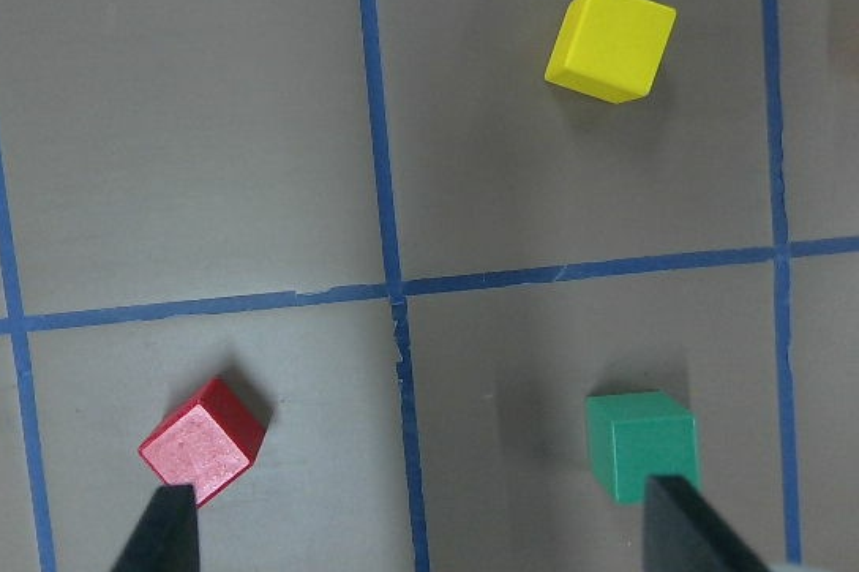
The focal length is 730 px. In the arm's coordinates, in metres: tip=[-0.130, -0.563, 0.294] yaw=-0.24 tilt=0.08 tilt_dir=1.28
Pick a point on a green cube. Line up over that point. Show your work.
Green cube: at (643, 435)
Where the gripper would land: (380, 309)
Gap right in the image: about 0.147 m
Gap up in the image: about -0.068 m
Image right, in the arm's axes = (cos(yaw), sin(yaw)) = (cos(-0.24), sin(-0.24)) = (0.971, -0.238)
Image up, in the arm's axes = (-sin(yaw), cos(yaw)) = (0.238, 0.971)
Move = gap right * image right + gap up * image up = 0.147 * (0.971, -0.238) + (-0.068) * (0.238, 0.971) = (0.127, -0.101) m
New position = tip + move = (-0.130, -0.563) + (0.127, -0.101) = (-0.003, -0.664) m
Length of the move = sqrt(0.127^2 + (-0.101)^2) = 0.162 m
Already lined up (within 0.02 m)? 0.162 >= 0.02, so no
